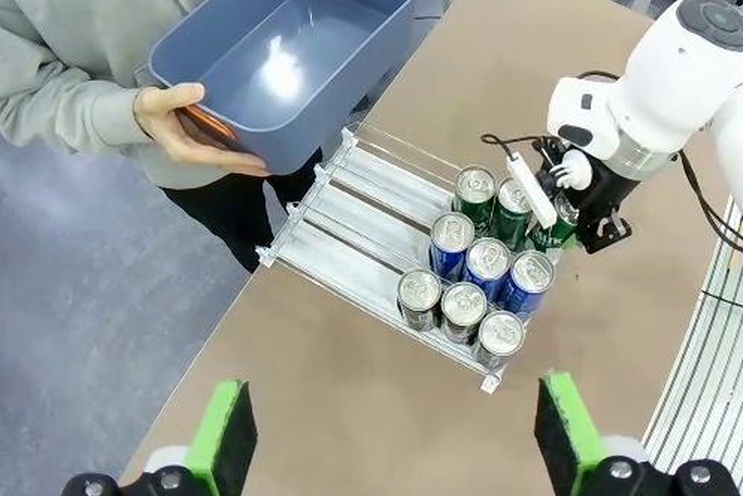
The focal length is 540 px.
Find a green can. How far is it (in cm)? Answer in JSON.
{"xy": [475, 191], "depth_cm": 64.1}
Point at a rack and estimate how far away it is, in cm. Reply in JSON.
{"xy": [355, 233], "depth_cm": 77.7}
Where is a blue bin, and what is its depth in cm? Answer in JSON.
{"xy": [306, 29], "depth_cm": 65.9}
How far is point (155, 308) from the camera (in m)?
1.69
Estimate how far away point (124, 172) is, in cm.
191.7
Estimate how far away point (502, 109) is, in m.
0.85
